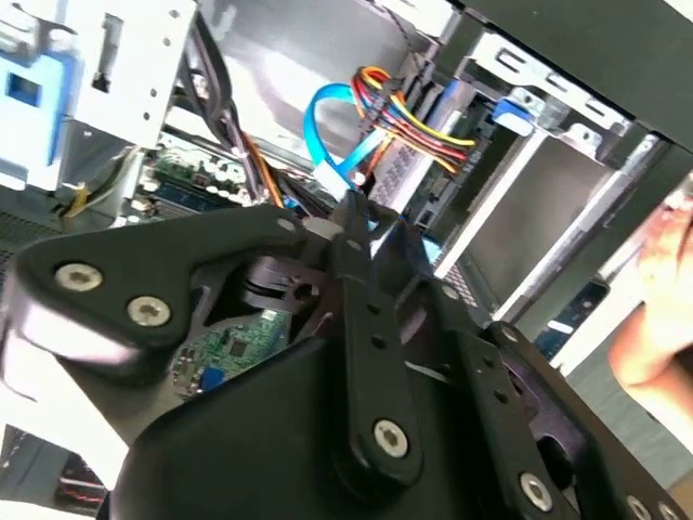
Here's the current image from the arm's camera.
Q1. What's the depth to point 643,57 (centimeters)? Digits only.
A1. 16.5

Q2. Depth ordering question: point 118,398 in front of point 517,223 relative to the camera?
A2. yes

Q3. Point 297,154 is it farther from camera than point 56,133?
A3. yes

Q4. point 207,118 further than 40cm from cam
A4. no

